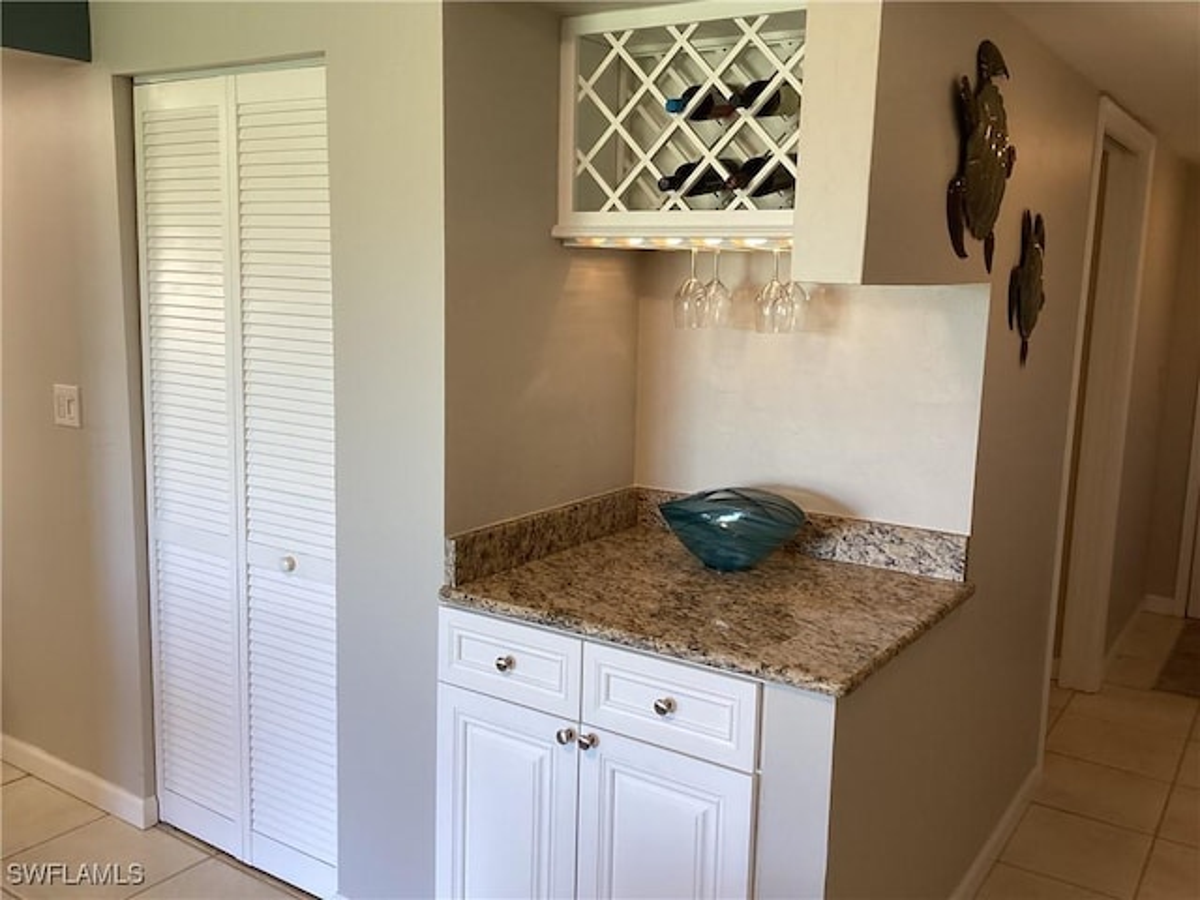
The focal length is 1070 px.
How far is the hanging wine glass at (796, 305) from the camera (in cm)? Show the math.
Edge pixels: (795, 281), (800, 329)
Actual size ≈ 10.6 cm
Apparent size = √((800 - 795)² + (329 - 281)²) = 48 px
Depth = focal length × actual size / apparent size = 1070 × 10.6 / 48 = 236.3 cm
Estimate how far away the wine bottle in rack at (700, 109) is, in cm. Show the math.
Edge pixels: (665, 105), (734, 105)
Actual size ≈ 14.0 cm
Apparent size = 734 - 665 = 69 px
Depth = focal length × actual size / apparent size = 1070 × 14.0 / 69 = 217.1 cm
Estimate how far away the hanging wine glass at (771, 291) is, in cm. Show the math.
Edge pixels: (773, 251), (768, 332)
Actual size ≈ 17.4 cm
Apparent size = √((773 - 768)² + (332 - 251)²) = 81 px
Depth = focal length × actual size / apparent size = 1070 × 17.4 / 81 = 229.9 cm
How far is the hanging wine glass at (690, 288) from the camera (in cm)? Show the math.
Edge pixels: (691, 249), (691, 327)
Actual size ≈ 17.2 cm
Apparent size = 327 - 249 = 78 px
Depth = focal length × actual size / apparent size = 1070 × 17.2 / 78 = 235.9 cm
